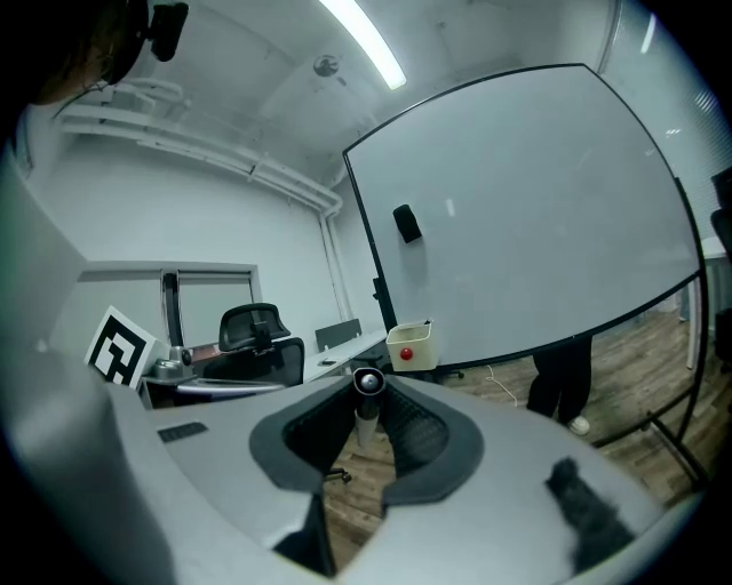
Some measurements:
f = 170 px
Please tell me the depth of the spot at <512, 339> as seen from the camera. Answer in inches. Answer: about 14.0 in
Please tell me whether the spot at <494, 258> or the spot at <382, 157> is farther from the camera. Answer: the spot at <382, 157>
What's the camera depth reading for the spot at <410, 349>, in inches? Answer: about 15.7 in
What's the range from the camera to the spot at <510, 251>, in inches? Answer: about 13.9 in
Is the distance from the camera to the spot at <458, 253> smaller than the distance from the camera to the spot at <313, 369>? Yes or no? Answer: yes
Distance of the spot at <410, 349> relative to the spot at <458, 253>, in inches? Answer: about 11.0 in
